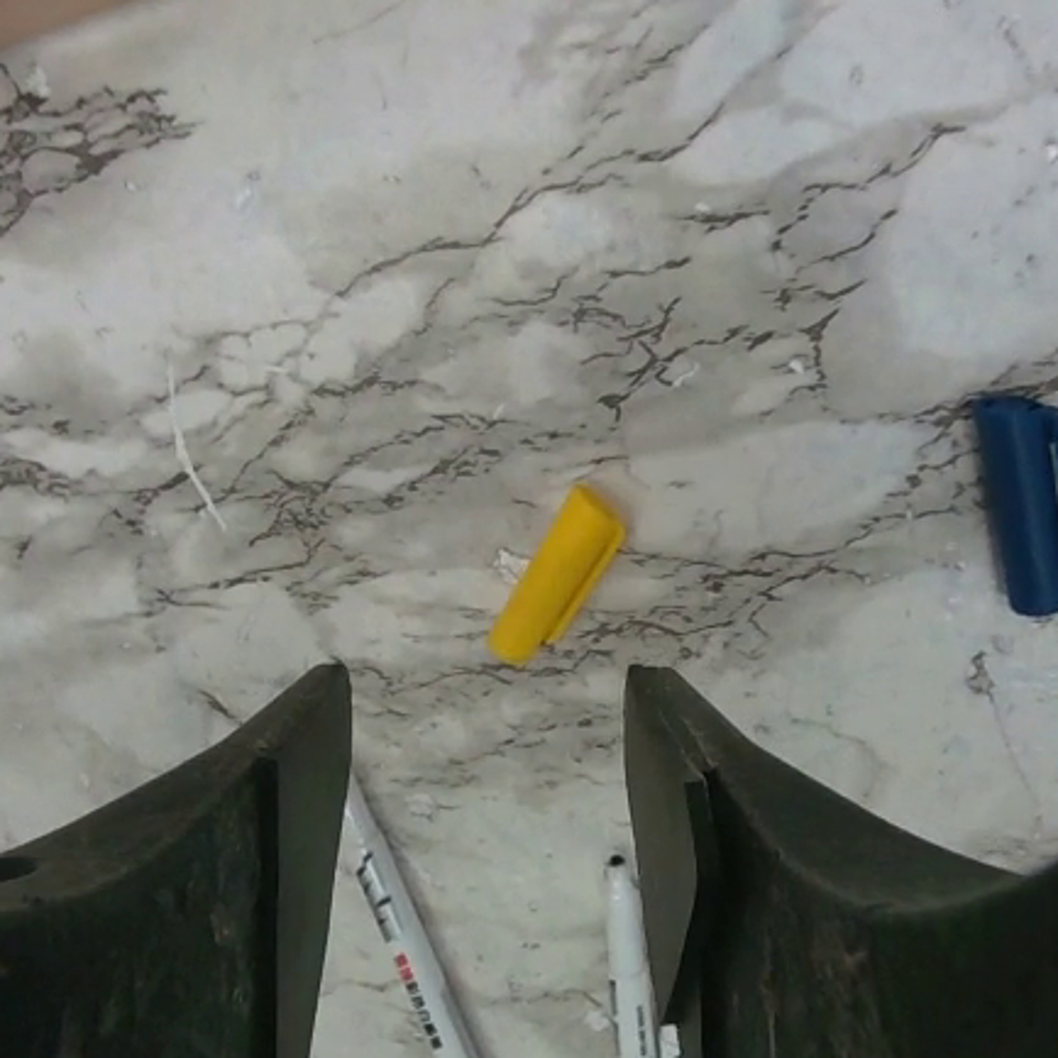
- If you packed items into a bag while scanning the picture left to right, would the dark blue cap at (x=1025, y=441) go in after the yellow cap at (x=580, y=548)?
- yes
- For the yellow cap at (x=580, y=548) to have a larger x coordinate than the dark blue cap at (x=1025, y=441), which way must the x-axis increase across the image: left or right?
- left
